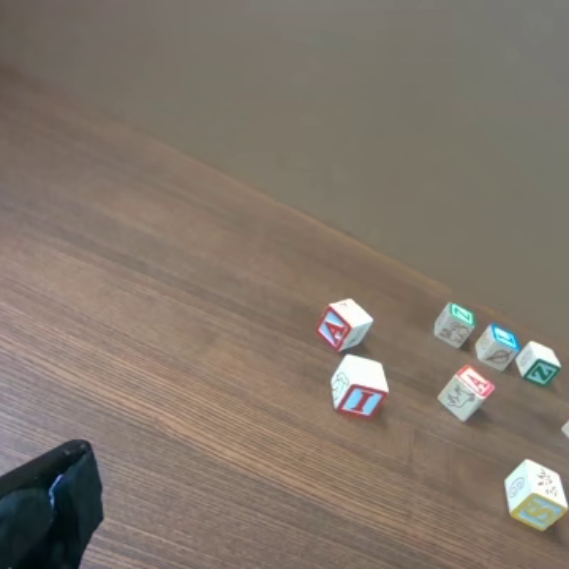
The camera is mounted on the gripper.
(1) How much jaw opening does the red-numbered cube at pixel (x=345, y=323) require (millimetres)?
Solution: 38 mm
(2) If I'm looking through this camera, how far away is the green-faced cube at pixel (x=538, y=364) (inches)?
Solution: 20.7 in
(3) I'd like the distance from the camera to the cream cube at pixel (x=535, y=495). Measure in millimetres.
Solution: 345 mm
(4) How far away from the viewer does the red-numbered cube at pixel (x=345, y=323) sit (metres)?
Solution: 0.413 m
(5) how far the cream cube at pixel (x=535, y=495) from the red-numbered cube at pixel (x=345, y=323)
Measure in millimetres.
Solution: 184 mm
